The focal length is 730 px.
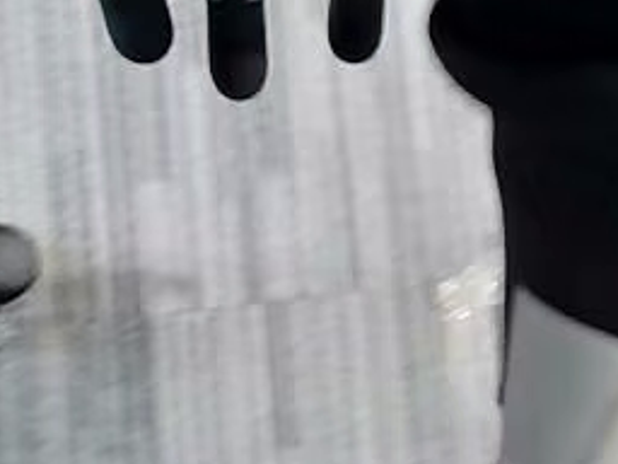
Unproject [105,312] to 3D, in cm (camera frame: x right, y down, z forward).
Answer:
(-15.4, 6.1, 55.9)

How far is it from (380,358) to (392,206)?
0.451 feet

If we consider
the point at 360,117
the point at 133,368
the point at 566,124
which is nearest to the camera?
the point at 566,124

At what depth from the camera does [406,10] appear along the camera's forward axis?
697 mm

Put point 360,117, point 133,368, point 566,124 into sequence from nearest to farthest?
1. point 566,124
2. point 133,368
3. point 360,117

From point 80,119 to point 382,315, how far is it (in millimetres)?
304

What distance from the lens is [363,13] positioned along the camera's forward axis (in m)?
0.165

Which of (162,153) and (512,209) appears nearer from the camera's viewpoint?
(512,209)

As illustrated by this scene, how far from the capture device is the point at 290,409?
607mm

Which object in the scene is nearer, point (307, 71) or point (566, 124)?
point (566, 124)

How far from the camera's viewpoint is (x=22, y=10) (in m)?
0.559

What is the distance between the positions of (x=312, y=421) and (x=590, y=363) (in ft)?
1.847

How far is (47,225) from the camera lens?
1.805ft

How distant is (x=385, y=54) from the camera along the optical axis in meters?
0.683

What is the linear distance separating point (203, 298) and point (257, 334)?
0.177 feet

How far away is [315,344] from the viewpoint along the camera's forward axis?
622mm

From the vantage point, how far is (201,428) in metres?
0.578

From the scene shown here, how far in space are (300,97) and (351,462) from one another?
0.318 meters

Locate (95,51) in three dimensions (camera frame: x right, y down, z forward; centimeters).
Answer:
(-16.8, -14.4, 57.6)

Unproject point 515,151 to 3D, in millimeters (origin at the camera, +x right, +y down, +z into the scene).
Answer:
(19, -7, 65)

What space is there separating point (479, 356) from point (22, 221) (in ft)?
1.366

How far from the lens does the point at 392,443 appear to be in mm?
639

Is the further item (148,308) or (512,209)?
(148,308)
